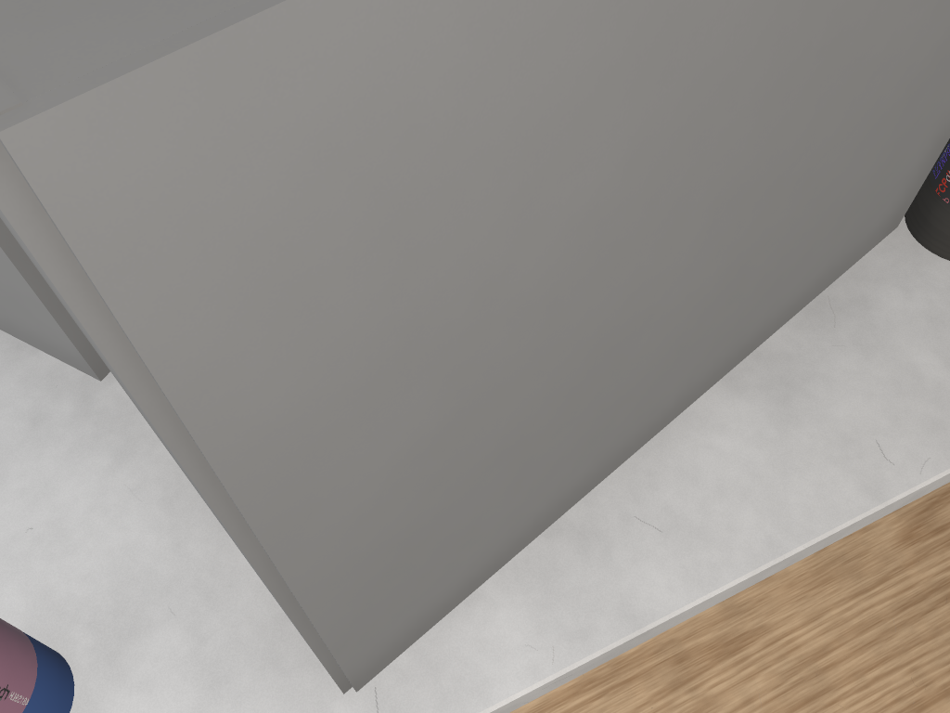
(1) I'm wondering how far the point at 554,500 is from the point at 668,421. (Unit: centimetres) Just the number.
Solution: 10
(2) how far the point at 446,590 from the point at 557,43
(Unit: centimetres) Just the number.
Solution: 28
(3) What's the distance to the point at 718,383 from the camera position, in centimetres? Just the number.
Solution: 50
